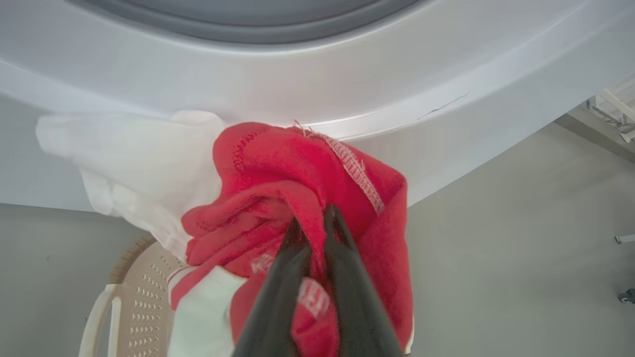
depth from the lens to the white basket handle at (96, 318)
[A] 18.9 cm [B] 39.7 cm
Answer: A
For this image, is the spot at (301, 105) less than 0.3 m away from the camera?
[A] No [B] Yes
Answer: B
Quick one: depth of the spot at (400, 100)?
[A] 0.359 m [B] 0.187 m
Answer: B
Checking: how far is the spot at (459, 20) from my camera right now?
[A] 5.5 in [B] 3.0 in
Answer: A
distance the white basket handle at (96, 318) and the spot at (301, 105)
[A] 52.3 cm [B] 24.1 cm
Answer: B
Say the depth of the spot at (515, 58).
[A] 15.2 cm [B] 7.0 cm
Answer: A
